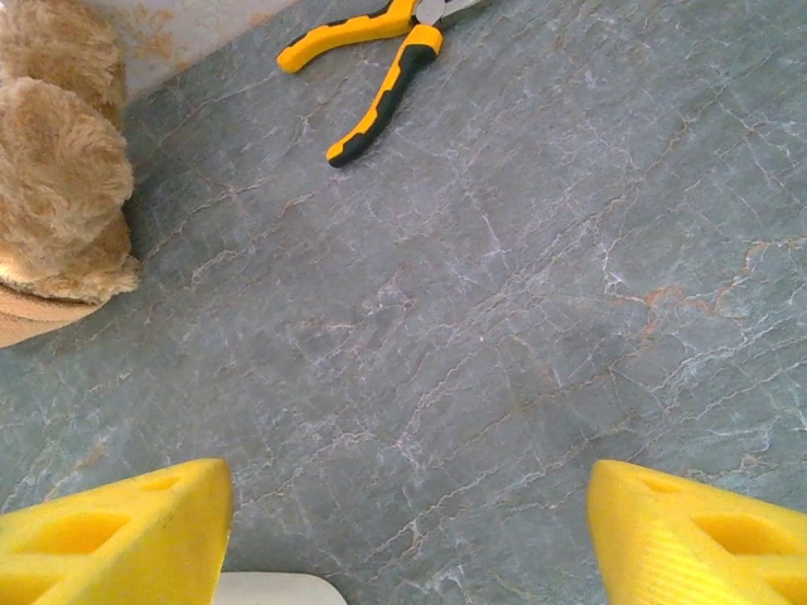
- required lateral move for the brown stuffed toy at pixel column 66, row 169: left
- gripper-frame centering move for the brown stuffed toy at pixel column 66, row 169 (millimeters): 164 left and 26 up
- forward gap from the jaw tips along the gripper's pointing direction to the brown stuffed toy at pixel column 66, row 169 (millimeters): 168
